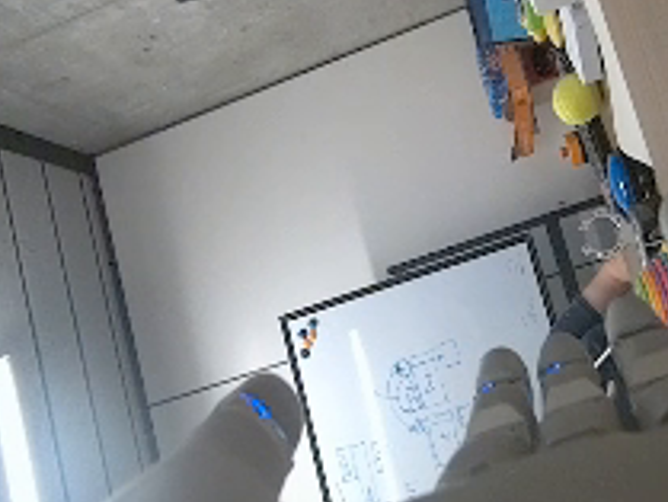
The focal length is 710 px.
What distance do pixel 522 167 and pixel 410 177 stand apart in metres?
0.376

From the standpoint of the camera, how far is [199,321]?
2578 millimetres

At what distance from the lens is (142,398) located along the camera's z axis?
2570mm

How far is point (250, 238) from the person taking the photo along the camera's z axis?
254.3 centimetres

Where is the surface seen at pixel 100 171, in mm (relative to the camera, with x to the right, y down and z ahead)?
(-851, -271, 2708)

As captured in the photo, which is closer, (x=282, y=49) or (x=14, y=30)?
(x=14, y=30)

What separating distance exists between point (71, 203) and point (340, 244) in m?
0.933

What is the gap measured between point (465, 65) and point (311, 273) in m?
0.838

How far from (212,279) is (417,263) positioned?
83.1 centimetres

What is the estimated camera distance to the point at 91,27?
1930 millimetres

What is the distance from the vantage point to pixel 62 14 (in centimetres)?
184.6

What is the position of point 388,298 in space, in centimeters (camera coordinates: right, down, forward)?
(16.8, 13.1, 207.6)

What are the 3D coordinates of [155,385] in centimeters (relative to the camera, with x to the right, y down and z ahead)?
(-63.2, 44.6, 260.9)

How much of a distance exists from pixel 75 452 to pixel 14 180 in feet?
2.593

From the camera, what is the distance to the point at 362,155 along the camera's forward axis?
2451mm

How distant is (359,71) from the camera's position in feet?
8.086

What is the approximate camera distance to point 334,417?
6.933 ft

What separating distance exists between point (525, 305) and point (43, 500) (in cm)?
142.3

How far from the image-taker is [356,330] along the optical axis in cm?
210.4
